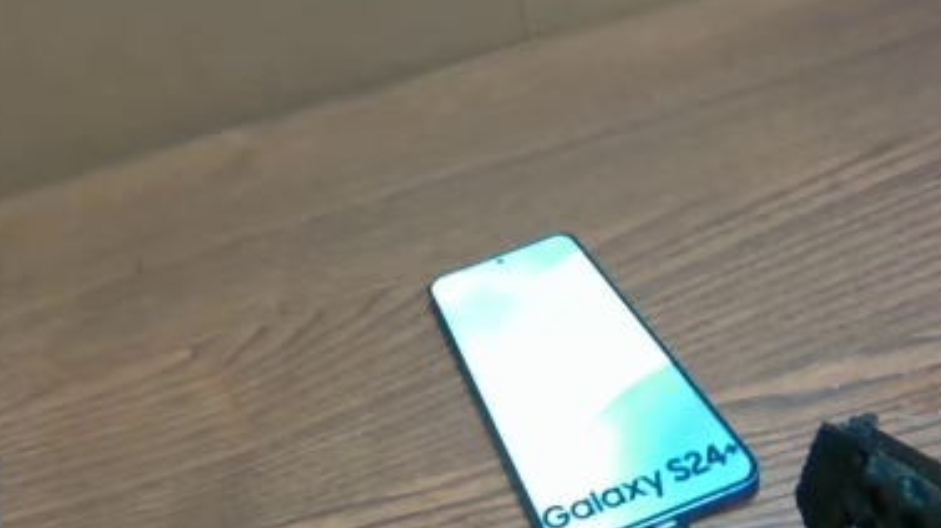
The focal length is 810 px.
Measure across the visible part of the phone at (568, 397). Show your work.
True size ≈ 7.4 cm
Edges: (494, 432), (666, 353)
Apparent size = √((666 - 494)² + (432 - 353)²) = 189 px
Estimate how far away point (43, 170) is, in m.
0.663
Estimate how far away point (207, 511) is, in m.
0.314
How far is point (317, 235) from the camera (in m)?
0.467
